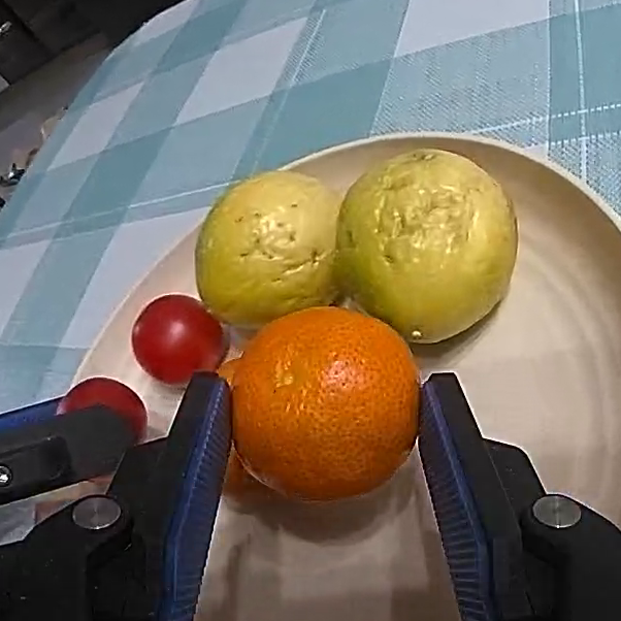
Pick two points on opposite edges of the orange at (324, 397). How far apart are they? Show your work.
Real span ≈ 3.9 cm
Endpoints: (309, 307), (341, 500)
Span in the image = √((341 − 309)² + (500 − 307)²) = 196 px
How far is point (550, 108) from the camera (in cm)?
21.3
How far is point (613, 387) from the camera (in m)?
0.135
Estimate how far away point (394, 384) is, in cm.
11.8
